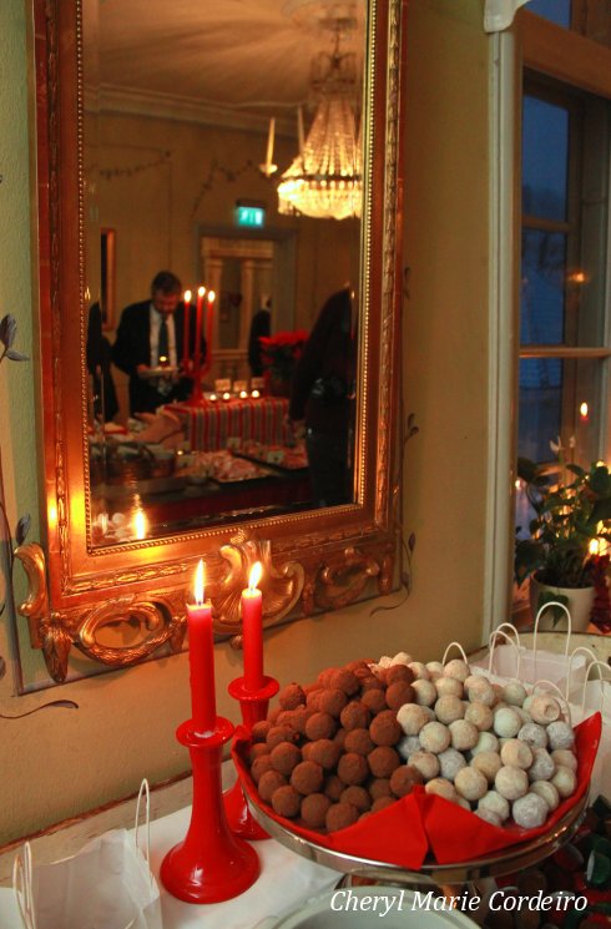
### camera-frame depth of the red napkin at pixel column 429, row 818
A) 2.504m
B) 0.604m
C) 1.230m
C

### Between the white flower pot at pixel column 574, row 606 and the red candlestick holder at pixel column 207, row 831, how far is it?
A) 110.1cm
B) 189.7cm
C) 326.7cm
A

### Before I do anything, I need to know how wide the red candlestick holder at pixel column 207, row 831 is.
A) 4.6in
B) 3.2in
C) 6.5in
B

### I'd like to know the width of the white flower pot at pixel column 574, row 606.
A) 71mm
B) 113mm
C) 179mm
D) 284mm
B

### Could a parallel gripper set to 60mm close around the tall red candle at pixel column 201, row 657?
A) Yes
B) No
A

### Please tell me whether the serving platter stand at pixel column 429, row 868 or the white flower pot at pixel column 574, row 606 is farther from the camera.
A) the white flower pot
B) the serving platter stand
A

